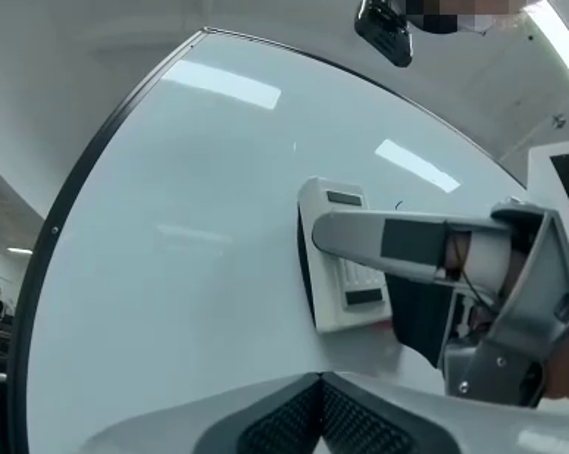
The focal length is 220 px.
In this photo, of point x=403, y=435 and point x=281, y=191, the one closer to the camera is point x=403, y=435.
Of point x=418, y=125 and the eraser near x=335, y=263, the camera is farther from point x=418, y=125.
In the real scene, point x=112, y=266 and the eraser near x=335, y=263 are separated by 6.4 in, point to point.
The distance from the camera to point x=324, y=84 is 12.2 in.
In this image, the depth of point x=284, y=87 is roughly 10.9 in.
The 3D distance between point x=403, y=435 and point x=446, y=318 comes to 4.2 in.
Point x=284, y=87 and point x=418, y=125 are 10.1 in apart.
Point x=112, y=266 is at a depth of 5.7 in.
